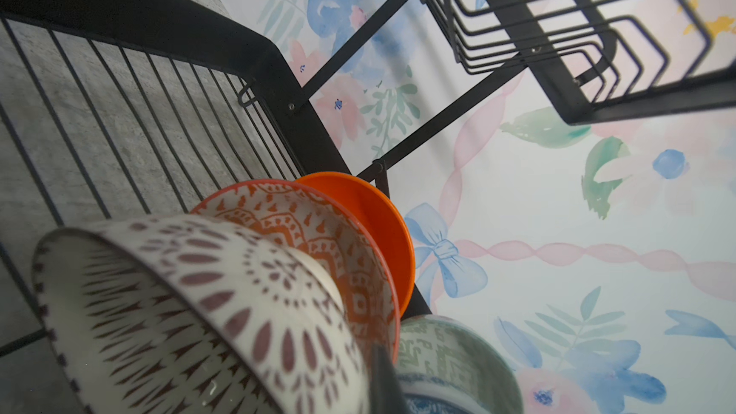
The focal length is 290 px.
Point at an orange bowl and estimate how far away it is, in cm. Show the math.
Pixel: (380, 216)
Endpoints: (329, 172), (414, 283)
Span in pixels = √((414 − 329)² + (283 − 172)²) = 140 px
Physical span ≈ 8.8 cm
Depth = focal length × physical span / span in pixels = 290 × 8.8 / 140 = 18.2 cm
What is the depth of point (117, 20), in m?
0.18
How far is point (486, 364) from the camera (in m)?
0.21
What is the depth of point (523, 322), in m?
0.40
